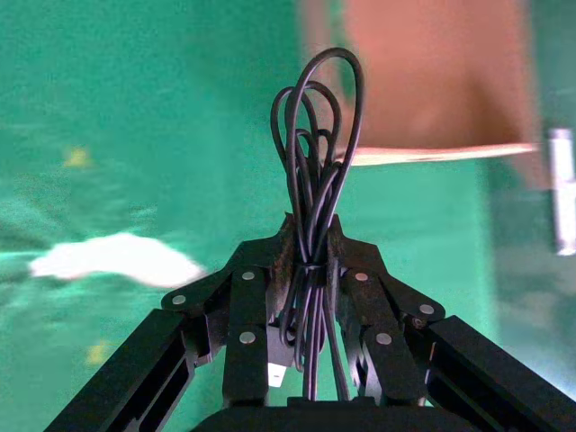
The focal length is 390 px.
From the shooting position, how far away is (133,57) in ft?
0.846

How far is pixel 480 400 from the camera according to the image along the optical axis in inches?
3.26

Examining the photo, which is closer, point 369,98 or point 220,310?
point 220,310

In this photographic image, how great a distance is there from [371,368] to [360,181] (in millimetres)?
250

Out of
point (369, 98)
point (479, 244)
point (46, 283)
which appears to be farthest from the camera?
point (479, 244)

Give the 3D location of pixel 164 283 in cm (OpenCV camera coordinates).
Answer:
(-8.3, 4.5, 26.1)

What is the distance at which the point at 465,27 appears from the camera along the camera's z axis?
0.363 metres

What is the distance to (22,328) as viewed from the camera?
0.230 meters

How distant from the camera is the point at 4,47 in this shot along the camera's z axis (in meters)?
0.231

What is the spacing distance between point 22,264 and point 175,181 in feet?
0.340

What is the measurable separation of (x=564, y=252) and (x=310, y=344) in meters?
0.399

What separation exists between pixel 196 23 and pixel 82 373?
24.5cm

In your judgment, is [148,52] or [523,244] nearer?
[148,52]

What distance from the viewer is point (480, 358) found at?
0.084m

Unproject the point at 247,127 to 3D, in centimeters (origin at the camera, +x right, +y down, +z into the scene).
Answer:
(-2.9, -6.5, 28.7)

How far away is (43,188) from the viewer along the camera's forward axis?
0.237 meters

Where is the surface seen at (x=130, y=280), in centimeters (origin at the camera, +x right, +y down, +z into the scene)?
(-10.3, 4.2, 25.4)

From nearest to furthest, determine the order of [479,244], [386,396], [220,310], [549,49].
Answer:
[386,396] < [220,310] < [479,244] < [549,49]

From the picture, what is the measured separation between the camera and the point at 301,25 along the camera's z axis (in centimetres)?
30.4

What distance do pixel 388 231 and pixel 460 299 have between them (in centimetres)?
10.1

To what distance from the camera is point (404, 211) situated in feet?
1.108

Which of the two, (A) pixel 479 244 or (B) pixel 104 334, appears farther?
(A) pixel 479 244

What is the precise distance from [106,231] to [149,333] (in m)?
0.181
